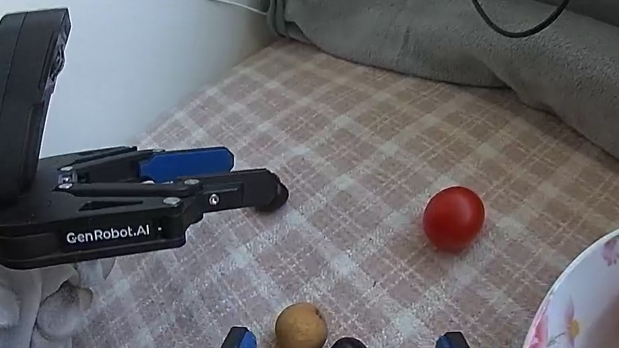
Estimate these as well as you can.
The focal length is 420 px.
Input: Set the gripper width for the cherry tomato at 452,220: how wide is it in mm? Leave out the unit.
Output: 34
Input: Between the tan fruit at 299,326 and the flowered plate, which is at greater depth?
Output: tan fruit
